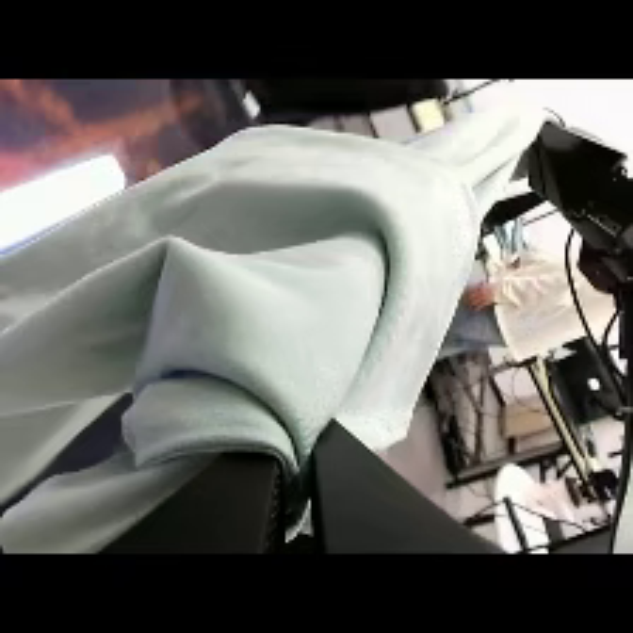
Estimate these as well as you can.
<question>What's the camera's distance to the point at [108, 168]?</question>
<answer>Estimated at 73.8 cm.</answer>
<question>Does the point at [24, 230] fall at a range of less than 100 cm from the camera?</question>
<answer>yes</answer>
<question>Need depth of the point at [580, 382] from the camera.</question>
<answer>Somewhere near 317.8 cm.</answer>
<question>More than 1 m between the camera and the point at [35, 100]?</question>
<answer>no</answer>
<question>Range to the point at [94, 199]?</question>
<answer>Around 70.2 cm.</answer>
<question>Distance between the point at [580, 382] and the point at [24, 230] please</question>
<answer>It comes to 304.0 cm.</answer>
